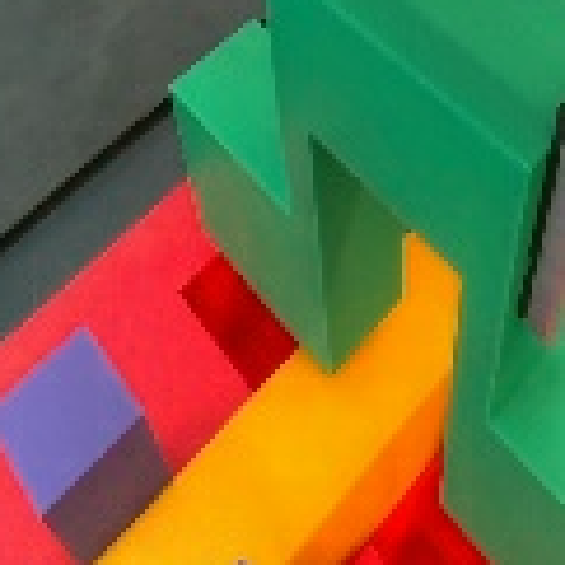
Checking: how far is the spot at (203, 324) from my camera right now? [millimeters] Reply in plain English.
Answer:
From the lens, the spot at (203, 324) is about 295 millimetres away.
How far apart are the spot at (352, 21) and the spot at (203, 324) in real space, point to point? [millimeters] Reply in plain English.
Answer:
Between the spot at (352, 21) and the spot at (203, 324), the distance is 180 millimetres.
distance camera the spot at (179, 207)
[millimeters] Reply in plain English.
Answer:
Relative to the camera, the spot at (179, 207) sits at a depth of 295 millimetres.
